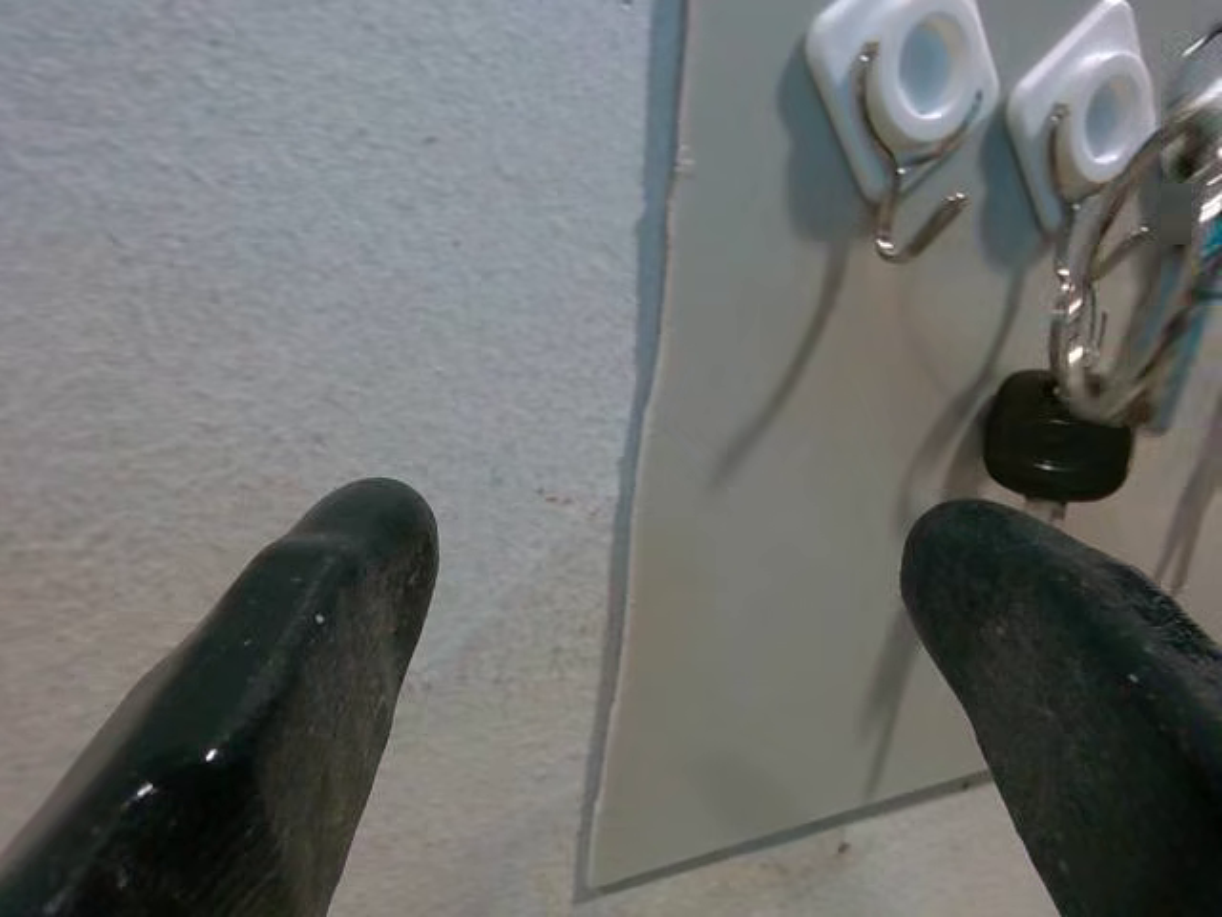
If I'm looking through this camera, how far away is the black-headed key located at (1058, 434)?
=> 203 millimetres.
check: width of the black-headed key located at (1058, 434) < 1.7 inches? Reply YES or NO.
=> YES
